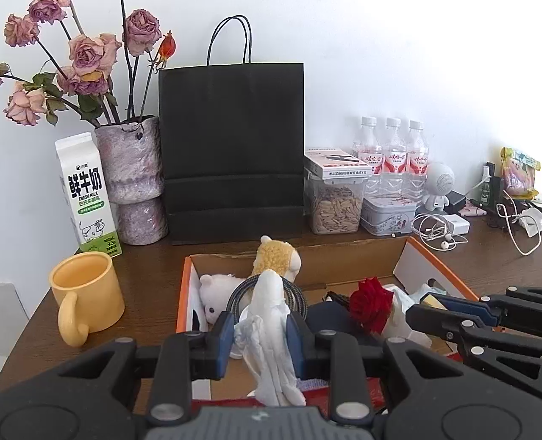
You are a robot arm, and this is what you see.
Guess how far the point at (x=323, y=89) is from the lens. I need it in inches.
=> ~24.6 inches
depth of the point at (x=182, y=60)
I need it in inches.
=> ~22.1 inches
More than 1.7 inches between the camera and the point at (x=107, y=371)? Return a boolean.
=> True
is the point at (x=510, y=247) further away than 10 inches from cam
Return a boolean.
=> True
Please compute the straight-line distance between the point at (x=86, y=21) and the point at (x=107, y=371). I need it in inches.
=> ~28.0 inches
